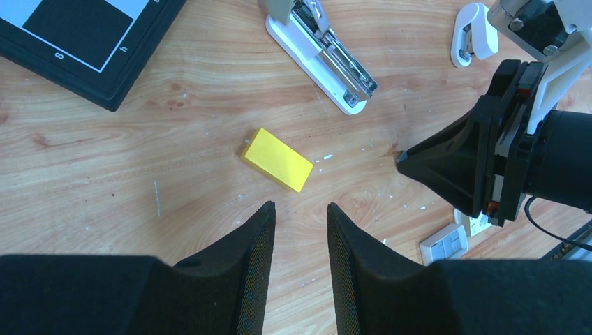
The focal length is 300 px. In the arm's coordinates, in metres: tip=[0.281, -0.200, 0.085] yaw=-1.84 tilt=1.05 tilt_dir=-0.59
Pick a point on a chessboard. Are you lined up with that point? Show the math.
Chessboard: at (77, 42)
Going straight down, the gripper lands at: (249, 204)
Error right in the image ≈ -0.104 m
Error up in the image ≈ 0.082 m
Image right, in the arm's axes = (cos(yaw), sin(yaw)) = (cos(-1.84), sin(-1.84)) = (-0.266, -0.964)
Image up, in the arm's axes = (-sin(yaw), cos(yaw)) = (0.964, -0.266)
Move = error right · image right + error up · image up = -0.104 · (-0.266, -0.964) + 0.082 · (0.964, -0.266) = (0.107, 0.078) m
New position = tip + move = (0.281, -0.200) + (0.107, 0.078) = (0.388, -0.122) m
Length of the move = √(0.107² + 0.078²) = 0.132 m
Lined up (within 0.02 m)? 0.132 ≥ 0.02, so no
